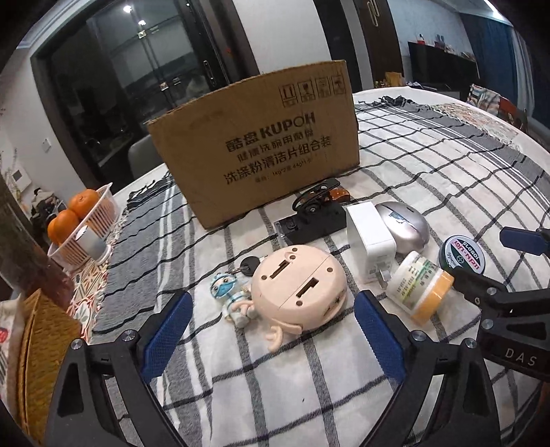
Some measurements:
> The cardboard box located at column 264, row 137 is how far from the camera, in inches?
8.0
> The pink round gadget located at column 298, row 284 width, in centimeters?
6.6
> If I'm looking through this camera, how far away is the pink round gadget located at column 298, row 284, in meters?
0.138
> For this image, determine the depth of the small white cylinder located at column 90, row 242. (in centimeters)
28.2
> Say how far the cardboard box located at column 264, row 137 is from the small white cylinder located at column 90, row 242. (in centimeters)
35.6
